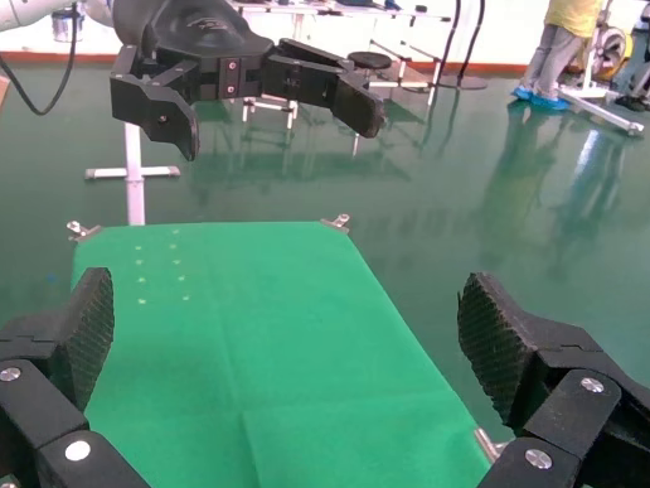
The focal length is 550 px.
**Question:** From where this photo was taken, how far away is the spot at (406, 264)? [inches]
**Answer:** roughly 92.0 in

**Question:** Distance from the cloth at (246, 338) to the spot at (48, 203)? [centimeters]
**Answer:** roughly 174.7 cm

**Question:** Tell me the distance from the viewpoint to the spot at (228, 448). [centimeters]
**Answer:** roughly 70.1 cm

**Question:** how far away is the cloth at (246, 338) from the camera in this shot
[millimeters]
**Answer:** roughly 884 mm

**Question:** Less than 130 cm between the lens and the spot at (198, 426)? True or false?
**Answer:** true

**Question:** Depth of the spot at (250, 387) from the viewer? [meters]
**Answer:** roughly 0.793 m

